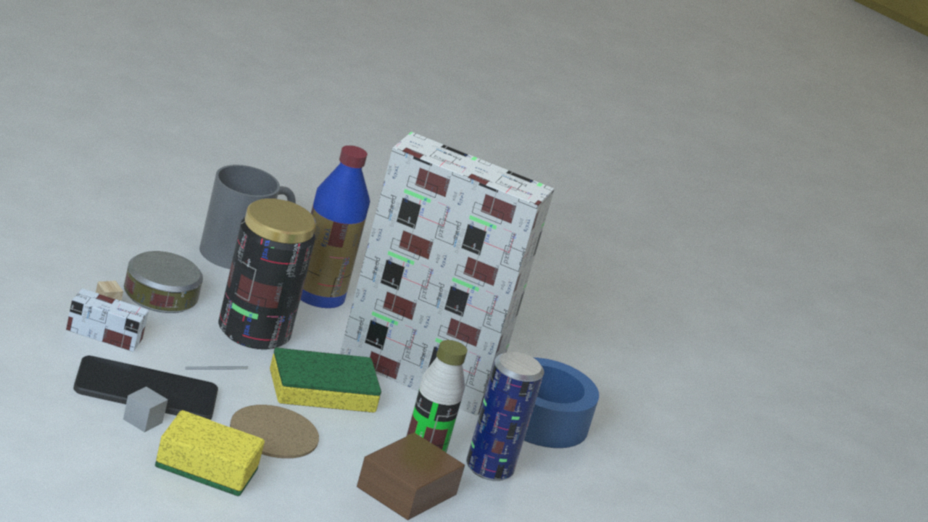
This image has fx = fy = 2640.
Prompt: What's the distance to the bottle located at (x=440, y=396) from the camera position?
Options: 5.4 m | 1.9 m | 2.7 m | 3.9 m
Response: 2.7 m

Prompt: How far does the can located at (x=504, y=416) lie from the point of view of this shot?
Options: 1.5 m | 2.8 m
Response: 2.8 m

Prompt: How much distance separates the camera from the point at (x=581, y=412)?
Options: 5.9 m | 2.9 m | 25.4 m | 12.3 m
Response: 2.9 m

Prompt: Could you work out the distance between the point at (x=346, y=180) and the bottle located at (x=440, y=396)? Roughly is fine.
Response: 0.3 m

Prompt: checking depth order, the point at (x=750, y=260) or the point at (x=378, y=332) nearer the camera?
Options: the point at (x=378, y=332) | the point at (x=750, y=260)
Response: the point at (x=378, y=332)

